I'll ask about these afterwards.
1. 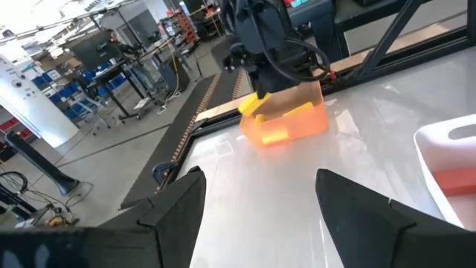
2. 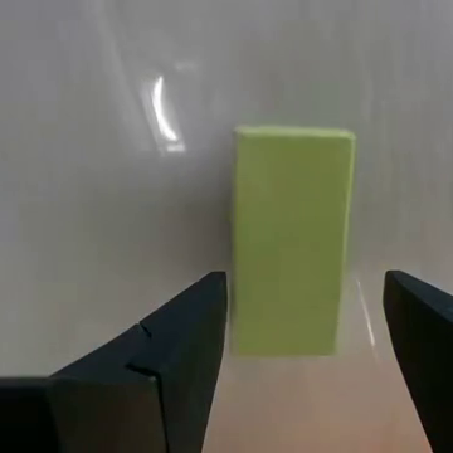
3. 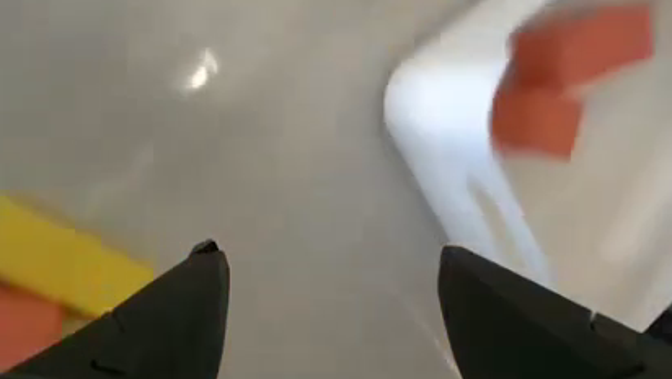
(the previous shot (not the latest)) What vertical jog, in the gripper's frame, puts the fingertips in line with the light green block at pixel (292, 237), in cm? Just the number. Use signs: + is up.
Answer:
1.4
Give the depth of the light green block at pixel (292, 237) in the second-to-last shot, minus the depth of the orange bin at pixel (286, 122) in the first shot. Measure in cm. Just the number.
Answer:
-38.6
